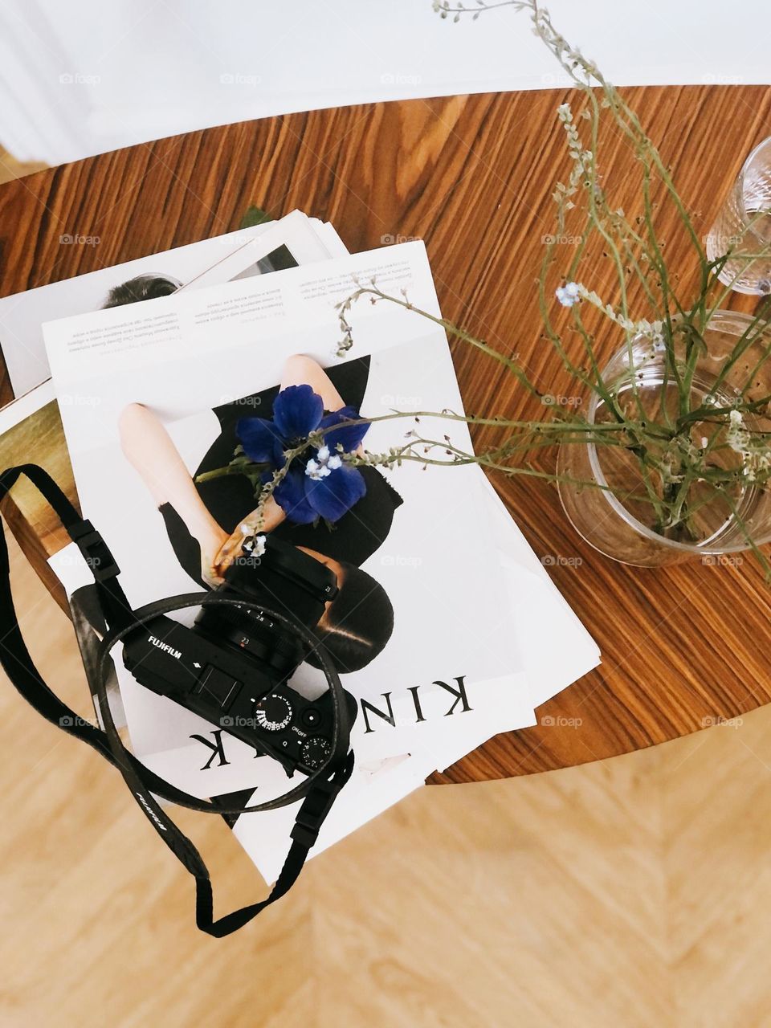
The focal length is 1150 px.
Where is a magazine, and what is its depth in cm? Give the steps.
Pixel: (400, 564)
Edges: (179, 292), (451, 760)
Span in pixels = sqrt((451 - 179)**2 + (760 - 292)**2) = 541 px
True span ~ 30.0 cm
Depth = focal length * true span / span in pixels = 1150 * 30.0 / 541 = 63.8 cm
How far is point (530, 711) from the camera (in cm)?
63.4
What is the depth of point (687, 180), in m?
0.641
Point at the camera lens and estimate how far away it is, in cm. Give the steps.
Pixel: (272, 592)
Edges: (235, 648), (311, 556)
Span in pixels = sqrt((311 - 235)**2 + (648 - 556)**2) = 119 px
True span ~ 6.4 cm
Depth = focal length * true span / span in pixels = 1150 * 6.4 / 119 = 61.8 cm
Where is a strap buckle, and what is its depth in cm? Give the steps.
Pixel: (315, 810)
Edges: (299, 842), (335, 773)
Span in pixels = sqrt((335 - 299)**2 + (842 - 773)**2) = 78 px
True span ~ 4.2 cm
Depth = focal length * true span / span in pixels = 1150 * 4.2 / 78 = 61.9 cm
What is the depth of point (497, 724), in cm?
63.6
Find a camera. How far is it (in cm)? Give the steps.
Pixel: (249, 657)
Edges: (226, 571), (290, 777)
Span in pixels = sqrt((290 - 226)**2 + (777 - 571)**2) = 216 px
True span ~ 11.6 cm
Depth = focal length * true span / span in pixels = 1150 * 11.6 / 216 = 61.8 cm
